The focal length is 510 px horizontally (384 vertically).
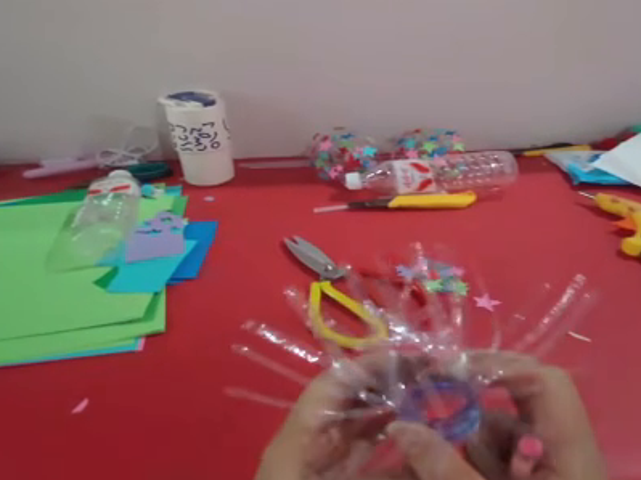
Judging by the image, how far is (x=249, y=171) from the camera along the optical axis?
815mm

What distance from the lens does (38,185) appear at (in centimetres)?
81.1

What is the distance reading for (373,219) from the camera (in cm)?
66.3

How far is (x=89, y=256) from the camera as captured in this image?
593 millimetres

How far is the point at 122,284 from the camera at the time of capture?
1.862 feet

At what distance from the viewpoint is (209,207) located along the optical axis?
2.370 ft

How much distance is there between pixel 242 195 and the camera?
2.454 ft

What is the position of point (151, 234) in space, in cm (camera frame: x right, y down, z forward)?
(-20.9, -1.5, 64.6)

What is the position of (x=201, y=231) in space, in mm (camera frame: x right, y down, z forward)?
(-148, -19, 651)

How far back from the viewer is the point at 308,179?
2.561ft

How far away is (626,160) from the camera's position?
0.71m
